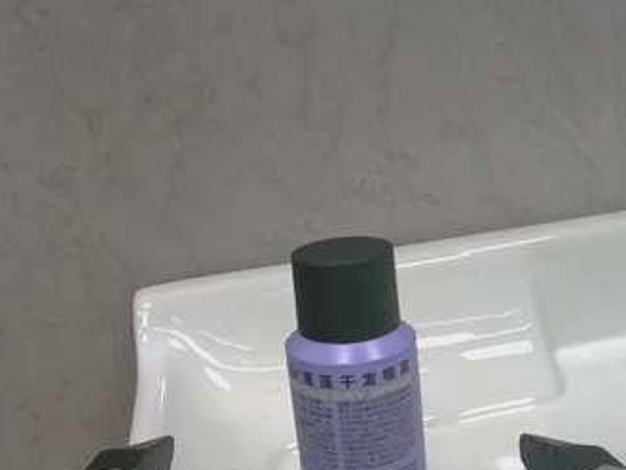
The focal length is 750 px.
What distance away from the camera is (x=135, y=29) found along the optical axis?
36.0 cm

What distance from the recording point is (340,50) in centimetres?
37.6

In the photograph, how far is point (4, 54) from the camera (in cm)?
35.3

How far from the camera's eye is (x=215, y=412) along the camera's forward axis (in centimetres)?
33.5

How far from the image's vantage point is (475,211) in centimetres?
40.6

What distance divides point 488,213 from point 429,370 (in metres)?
0.099

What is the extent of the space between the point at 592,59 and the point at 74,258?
0.949 ft

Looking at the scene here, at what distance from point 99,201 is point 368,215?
13.9cm

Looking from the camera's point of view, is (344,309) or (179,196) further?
(179,196)

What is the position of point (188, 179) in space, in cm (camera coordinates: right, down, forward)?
(-6.2, -2.8, 38.0)

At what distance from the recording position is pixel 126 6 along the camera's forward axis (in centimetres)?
35.7

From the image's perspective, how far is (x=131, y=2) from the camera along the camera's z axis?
357mm

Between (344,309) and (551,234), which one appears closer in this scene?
(344,309)

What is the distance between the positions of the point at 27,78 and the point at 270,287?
154 millimetres

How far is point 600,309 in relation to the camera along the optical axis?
39.7 cm

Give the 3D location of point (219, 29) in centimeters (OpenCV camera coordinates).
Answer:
(-4.5, -9.9, 36.5)
